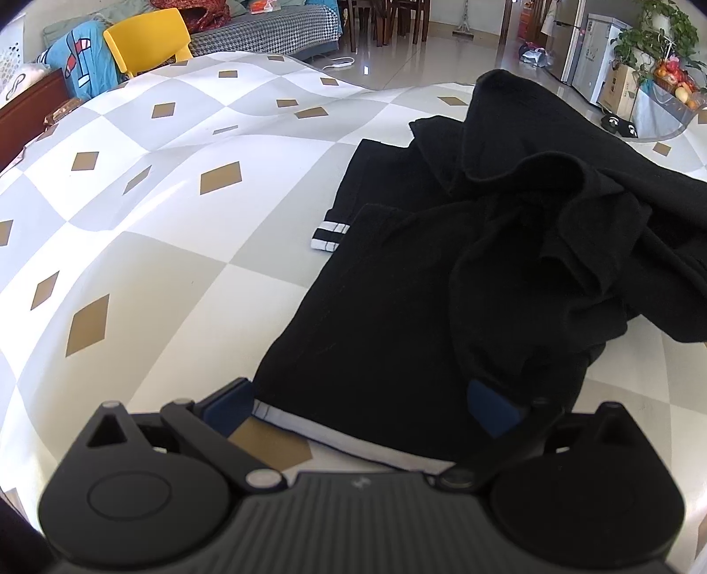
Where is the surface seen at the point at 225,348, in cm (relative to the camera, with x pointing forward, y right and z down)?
(18.2, -8.0, 2.6)

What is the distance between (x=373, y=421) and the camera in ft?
0.469

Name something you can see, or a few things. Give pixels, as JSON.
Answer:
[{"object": "black garment", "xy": [397, 287]}]

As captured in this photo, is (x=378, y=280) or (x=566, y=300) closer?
(x=566, y=300)

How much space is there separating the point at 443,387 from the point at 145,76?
82.3cm

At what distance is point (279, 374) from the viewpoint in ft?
0.508

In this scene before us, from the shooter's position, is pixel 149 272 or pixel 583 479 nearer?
pixel 583 479

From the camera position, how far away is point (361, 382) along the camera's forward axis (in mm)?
152

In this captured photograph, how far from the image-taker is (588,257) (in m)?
0.120

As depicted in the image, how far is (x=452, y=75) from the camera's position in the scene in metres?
1.598

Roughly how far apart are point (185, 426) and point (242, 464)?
0.079 ft

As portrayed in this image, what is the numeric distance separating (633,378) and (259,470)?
0.783 ft

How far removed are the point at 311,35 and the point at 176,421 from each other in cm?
196.1

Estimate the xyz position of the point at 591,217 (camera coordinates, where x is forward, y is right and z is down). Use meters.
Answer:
(0.119, 0.105, -0.039)

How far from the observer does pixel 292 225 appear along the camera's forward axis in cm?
24.7

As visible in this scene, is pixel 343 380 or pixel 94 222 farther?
pixel 94 222

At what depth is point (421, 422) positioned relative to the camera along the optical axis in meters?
0.140

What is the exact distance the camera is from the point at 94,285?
0.212 metres
